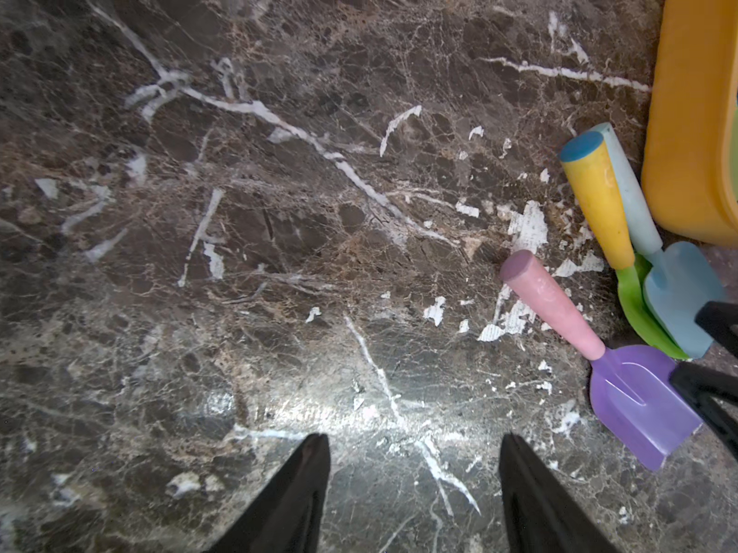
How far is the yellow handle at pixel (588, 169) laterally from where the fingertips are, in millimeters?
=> right: 105 mm
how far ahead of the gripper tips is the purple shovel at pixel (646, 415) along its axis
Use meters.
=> 0.104 m
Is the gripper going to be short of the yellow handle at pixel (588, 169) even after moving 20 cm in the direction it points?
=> no
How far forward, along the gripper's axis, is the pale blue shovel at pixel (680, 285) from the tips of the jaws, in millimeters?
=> 162 mm
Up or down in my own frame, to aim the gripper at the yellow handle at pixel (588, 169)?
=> up
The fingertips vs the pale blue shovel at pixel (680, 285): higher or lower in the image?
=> lower
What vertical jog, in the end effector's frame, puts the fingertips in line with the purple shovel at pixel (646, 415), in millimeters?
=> down: 110 mm
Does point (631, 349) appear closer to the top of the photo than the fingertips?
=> yes
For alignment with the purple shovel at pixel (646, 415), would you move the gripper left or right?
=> right
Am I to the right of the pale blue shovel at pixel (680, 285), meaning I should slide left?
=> no
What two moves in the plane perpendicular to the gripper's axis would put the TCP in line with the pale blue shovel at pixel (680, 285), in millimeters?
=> right: 221 mm, then down: 34 mm
